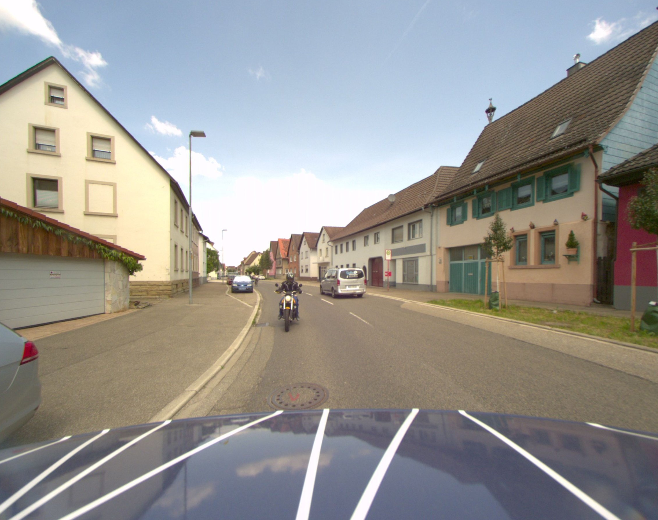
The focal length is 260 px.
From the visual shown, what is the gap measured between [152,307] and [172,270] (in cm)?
499

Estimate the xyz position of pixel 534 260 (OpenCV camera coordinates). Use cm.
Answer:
(906, 3, 1171)

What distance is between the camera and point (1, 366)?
1987 millimetres

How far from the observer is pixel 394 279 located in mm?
23844

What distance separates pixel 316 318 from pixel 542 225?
418 inches

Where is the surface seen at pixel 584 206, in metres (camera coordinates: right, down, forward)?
(9.73, -2.00, 10.25)

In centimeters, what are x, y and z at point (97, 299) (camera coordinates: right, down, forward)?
(-812, 139, 914)

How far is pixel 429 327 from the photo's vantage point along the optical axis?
7.61 m

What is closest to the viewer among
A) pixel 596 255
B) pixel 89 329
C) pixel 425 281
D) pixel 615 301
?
pixel 89 329

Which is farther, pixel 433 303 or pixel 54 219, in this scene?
pixel 54 219

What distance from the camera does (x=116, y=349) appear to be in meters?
5.56

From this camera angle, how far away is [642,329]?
5.63 metres

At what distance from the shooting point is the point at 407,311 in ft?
35.0

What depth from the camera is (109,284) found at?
30.8 ft

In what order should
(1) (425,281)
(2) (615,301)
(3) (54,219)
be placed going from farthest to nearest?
(1) (425,281) → (3) (54,219) → (2) (615,301)

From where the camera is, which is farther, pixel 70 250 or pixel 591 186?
pixel 591 186

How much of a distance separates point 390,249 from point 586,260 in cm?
1443

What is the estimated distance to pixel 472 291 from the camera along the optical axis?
15471 millimetres

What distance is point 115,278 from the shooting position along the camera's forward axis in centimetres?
967

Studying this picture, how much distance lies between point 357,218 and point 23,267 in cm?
3193

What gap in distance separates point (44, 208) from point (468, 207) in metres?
22.7

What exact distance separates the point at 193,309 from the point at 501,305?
44.0ft

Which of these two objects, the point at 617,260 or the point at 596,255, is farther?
the point at 596,255
